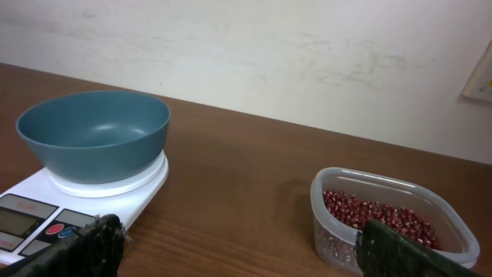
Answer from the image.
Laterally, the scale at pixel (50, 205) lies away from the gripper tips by 8.7 inches to the left.
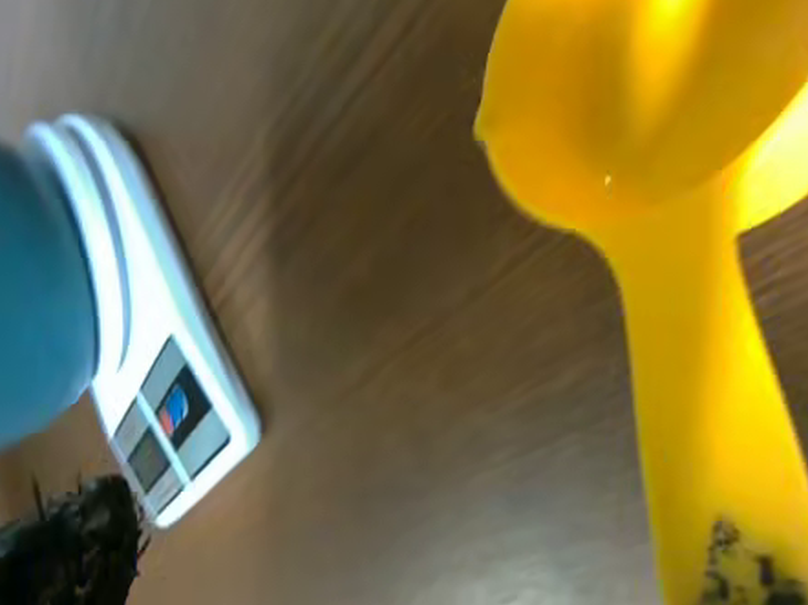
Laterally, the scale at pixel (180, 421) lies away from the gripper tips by 4.8 inches to the left.
